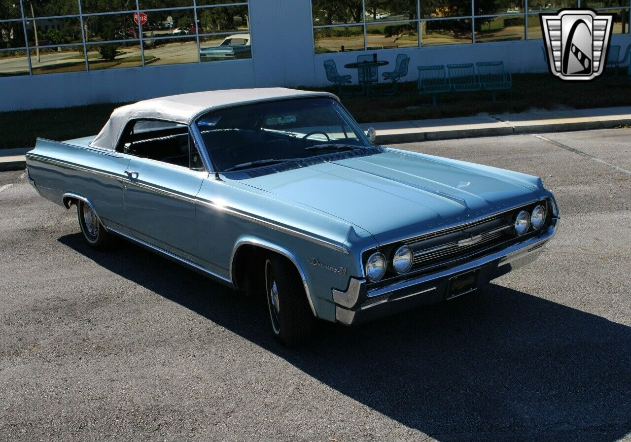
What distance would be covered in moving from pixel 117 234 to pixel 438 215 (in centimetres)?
338

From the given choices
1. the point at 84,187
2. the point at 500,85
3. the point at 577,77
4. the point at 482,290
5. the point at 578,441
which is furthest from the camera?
the point at 577,77

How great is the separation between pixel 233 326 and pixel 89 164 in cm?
247

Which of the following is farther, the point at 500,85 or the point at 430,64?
the point at 430,64

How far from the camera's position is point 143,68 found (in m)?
21.1

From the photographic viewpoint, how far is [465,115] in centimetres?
1592

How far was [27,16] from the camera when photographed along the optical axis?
20.8 metres

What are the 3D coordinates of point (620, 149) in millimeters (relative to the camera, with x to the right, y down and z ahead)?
(4850, -1145, 11617)

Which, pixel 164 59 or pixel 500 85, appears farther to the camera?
pixel 164 59

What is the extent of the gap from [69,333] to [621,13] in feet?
70.6

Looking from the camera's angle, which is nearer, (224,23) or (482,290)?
(482,290)

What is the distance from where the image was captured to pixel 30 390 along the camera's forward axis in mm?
4555

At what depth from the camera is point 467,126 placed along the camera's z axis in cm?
1434

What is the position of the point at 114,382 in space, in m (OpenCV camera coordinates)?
(-1.27, 1.01, 4.59)

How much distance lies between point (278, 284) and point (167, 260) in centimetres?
228

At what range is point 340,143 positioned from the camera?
6.04 m

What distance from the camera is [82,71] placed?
69.1 feet

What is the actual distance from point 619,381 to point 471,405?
92cm

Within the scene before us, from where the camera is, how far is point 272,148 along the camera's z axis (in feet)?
18.6

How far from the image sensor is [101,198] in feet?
22.1

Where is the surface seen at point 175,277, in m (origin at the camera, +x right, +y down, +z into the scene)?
(-1.25, 0.50, 6.53)

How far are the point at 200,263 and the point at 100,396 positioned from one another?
138 cm

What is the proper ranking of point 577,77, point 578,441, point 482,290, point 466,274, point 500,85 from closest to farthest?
point 578,441
point 466,274
point 482,290
point 500,85
point 577,77
